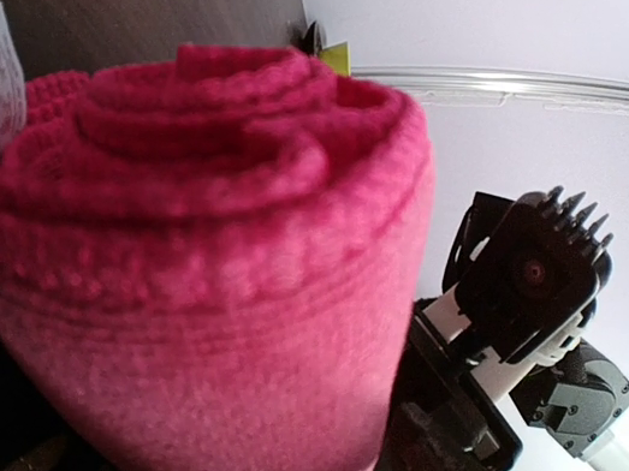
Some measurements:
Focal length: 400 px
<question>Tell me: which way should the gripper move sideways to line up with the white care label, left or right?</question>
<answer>Left</answer>
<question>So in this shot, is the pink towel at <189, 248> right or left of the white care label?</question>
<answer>Right</answer>
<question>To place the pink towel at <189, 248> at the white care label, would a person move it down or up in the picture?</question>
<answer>Up</answer>
